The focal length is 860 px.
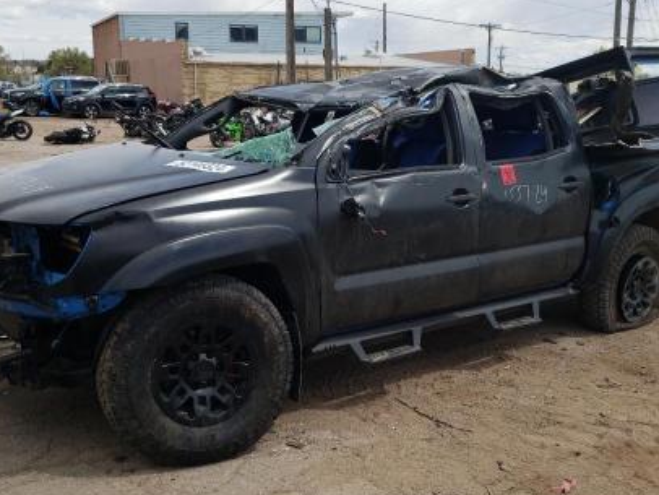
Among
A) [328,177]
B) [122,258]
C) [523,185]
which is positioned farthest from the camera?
[523,185]

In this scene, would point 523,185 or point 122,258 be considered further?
point 523,185

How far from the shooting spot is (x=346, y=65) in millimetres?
47401

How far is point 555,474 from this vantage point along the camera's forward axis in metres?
3.92

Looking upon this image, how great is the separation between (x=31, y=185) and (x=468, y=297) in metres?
2.48

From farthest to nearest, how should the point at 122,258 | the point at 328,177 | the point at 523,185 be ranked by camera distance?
the point at 523,185 → the point at 328,177 → the point at 122,258

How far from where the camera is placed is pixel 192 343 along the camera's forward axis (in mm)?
3887

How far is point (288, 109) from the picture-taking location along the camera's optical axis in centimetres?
504

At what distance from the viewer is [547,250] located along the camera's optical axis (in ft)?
17.9

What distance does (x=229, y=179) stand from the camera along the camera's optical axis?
4.16 meters

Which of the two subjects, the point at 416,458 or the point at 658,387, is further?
the point at 658,387

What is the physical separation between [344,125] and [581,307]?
255 centimetres

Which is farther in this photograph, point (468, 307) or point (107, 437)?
point (468, 307)

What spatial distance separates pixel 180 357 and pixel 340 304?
94 cm

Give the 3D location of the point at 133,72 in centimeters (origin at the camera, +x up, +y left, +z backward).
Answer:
(993, 1107, -4917)

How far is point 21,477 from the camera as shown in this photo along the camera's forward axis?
3.85 meters

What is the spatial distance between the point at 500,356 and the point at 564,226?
939mm

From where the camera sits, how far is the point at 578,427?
4.47 meters

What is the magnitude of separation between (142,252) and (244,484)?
1.11m

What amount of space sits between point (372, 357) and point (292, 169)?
3.49 ft

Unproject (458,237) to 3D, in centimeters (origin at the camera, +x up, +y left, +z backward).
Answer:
(6, -74, -490)

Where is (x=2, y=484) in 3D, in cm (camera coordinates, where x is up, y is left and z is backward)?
(-103, 142, -378)

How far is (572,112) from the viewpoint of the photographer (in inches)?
227
